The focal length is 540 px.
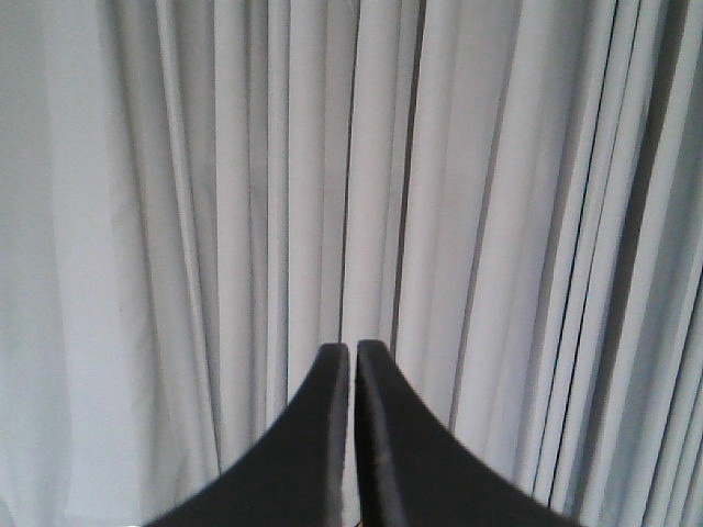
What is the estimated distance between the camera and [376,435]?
3.22 inches

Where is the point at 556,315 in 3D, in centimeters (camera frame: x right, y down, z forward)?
(39.0, 13.5, 105.1)

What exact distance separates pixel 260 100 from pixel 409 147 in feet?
0.920

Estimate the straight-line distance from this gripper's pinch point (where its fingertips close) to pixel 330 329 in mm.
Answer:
994

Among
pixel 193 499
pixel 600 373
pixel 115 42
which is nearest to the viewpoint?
pixel 193 499

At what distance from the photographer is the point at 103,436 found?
39.44 inches

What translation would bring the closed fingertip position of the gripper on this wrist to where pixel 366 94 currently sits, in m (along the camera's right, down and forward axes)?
(0.020, -0.286, 0.799)

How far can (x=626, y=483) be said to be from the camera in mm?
1164

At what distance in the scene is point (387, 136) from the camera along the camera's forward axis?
37.41 inches

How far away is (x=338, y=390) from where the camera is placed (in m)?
0.093

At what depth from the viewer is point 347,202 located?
1000 millimetres

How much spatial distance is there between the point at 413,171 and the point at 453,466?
0.921 m

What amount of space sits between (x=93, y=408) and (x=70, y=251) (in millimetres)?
294

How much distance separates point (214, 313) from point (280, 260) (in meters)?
0.184

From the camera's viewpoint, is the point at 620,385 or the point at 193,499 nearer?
the point at 193,499

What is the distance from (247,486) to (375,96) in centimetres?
90.1

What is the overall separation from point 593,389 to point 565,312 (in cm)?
19.0

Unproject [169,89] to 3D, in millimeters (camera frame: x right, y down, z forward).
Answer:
(-310, -263, 912)

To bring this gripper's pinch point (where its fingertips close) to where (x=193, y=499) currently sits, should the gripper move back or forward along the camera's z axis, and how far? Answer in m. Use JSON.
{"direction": "back", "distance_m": 0.057}

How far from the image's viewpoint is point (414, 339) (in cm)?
107.0

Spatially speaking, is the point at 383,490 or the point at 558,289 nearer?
the point at 383,490

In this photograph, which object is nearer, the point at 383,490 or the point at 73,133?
the point at 383,490

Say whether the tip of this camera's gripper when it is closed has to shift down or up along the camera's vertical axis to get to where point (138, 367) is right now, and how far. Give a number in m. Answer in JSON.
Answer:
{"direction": "down", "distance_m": 0.190}

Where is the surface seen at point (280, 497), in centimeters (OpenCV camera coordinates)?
(-0.9, 2.9, 6.3)

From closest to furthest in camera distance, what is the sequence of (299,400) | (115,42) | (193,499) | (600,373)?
(193,499) → (299,400) → (115,42) → (600,373)

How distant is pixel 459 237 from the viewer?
1.047 m

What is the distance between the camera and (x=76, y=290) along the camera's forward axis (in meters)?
0.952
